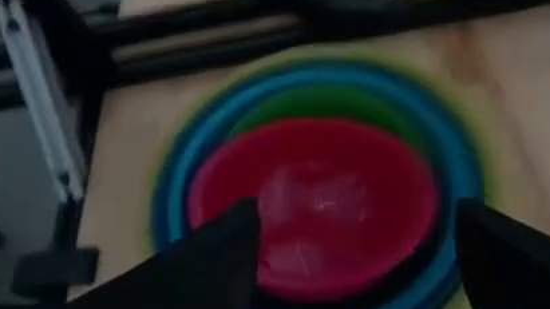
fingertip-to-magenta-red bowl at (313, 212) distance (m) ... 0.12
